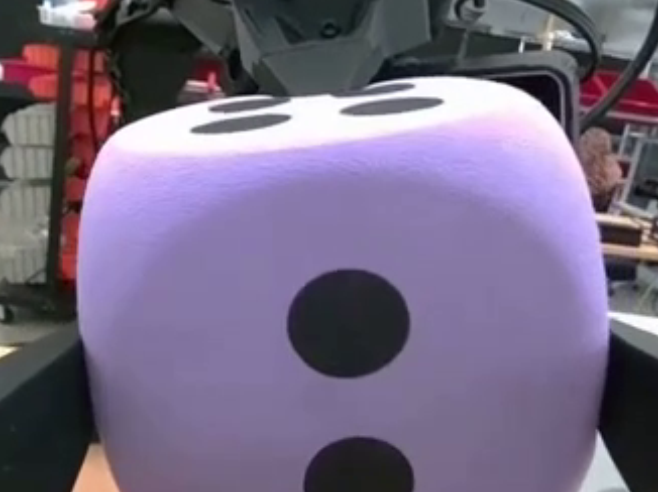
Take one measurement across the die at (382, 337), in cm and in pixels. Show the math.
Actual size ≈ 7.3 cm
Opposite edges: (90, 368), (606, 314)
Size in pixels = √((606 - 90)² + (368 - 314)²) = 519 px
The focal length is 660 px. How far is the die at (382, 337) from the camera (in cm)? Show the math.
Depth = focal length × actual size / size in pixels = 660 × 7.3 / 519 = 9.3 cm
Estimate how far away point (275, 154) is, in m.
0.09
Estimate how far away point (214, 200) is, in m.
0.09
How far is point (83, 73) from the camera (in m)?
2.46
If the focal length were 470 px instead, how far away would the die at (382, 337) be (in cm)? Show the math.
Depth = focal length × actual size / size in pixels = 470 × 7.3 / 519 = 6.6 cm
